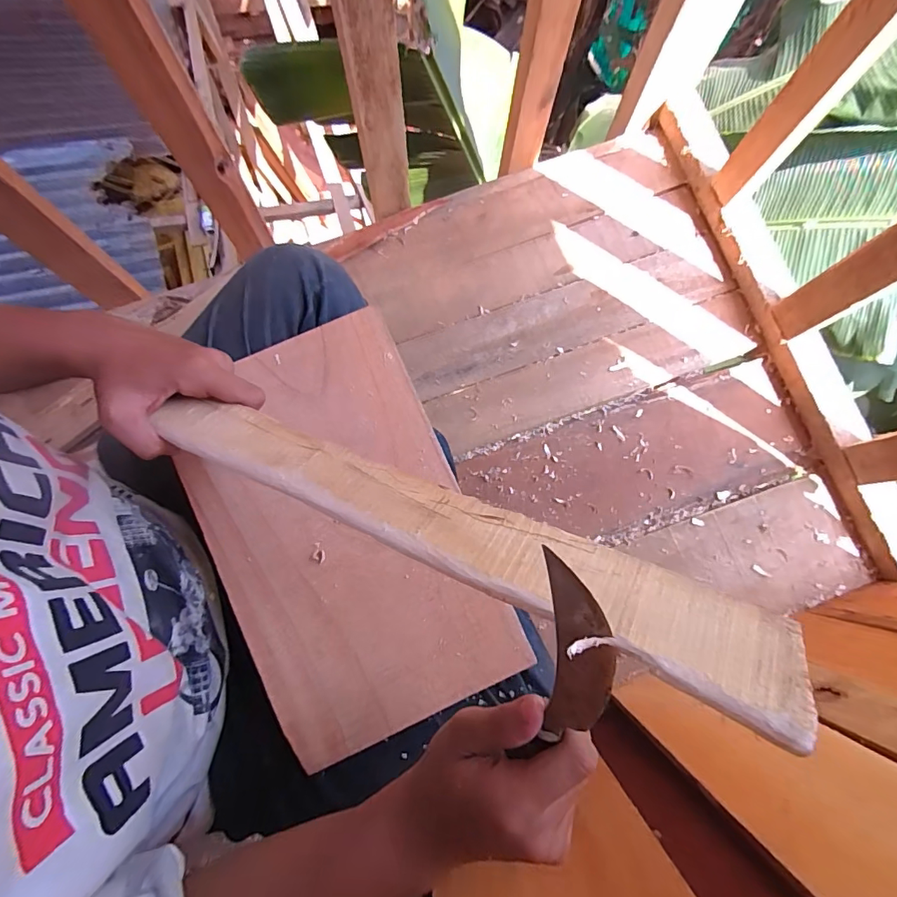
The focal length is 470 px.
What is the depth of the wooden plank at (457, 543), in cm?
24.9
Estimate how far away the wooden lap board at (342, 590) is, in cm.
38.8
